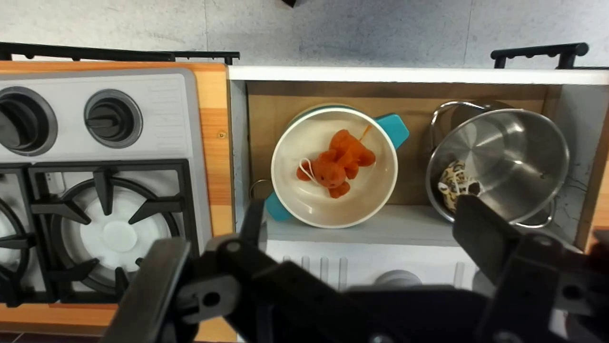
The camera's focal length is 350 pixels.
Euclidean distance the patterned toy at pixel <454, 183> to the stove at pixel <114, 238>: 342 mm.
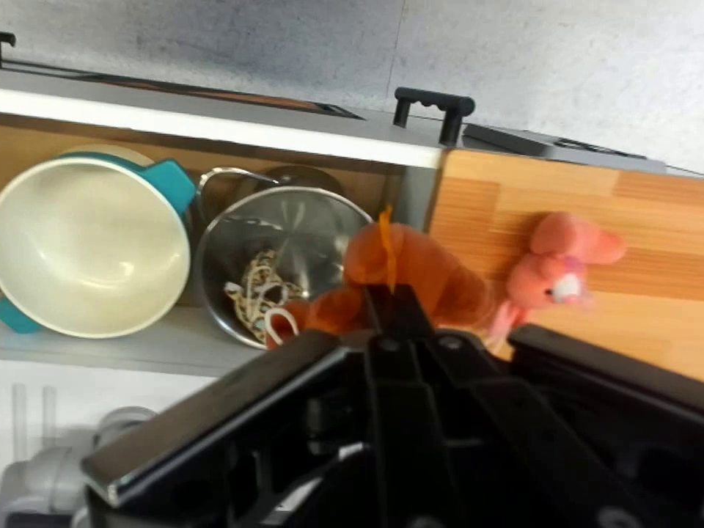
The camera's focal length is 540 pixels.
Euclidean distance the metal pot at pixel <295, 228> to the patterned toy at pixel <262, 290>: 50 mm.
